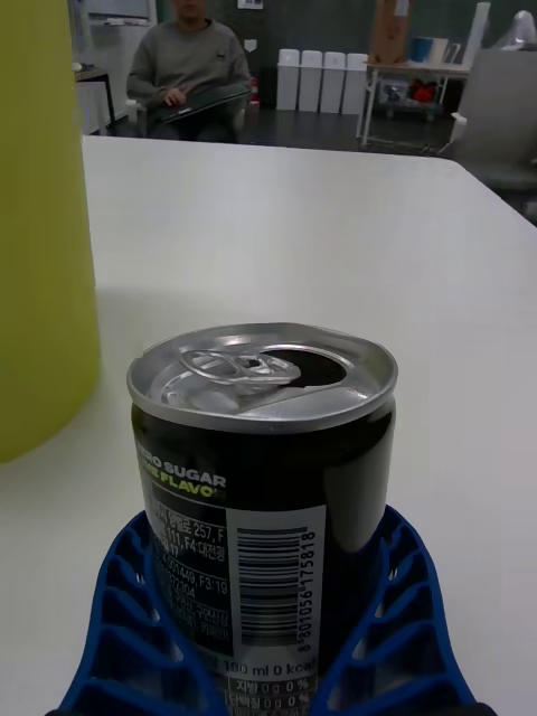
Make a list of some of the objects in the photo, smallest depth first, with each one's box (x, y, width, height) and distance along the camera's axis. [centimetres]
yellow-green cylinder: [0, 0, 100, 462], 21.1 cm
black laptop: [159, 83, 92, 40], 192.8 cm
gray chair: [126, 100, 120, 39], 206.5 cm
gray chair: [441, 49, 96, 161], 218.3 cm
cardboard box: [369, 0, 45, 65], 368.6 cm
blue container: [411, 37, 22, 26], 393.6 cm
white trash bin: [320, 51, 26, 63], 475.0 cm
white trash bin: [299, 50, 24, 62], 476.9 cm
white trash bin: [276, 49, 24, 62], 478.6 cm
white trash bin: [342, 54, 26, 65], 485.9 cm

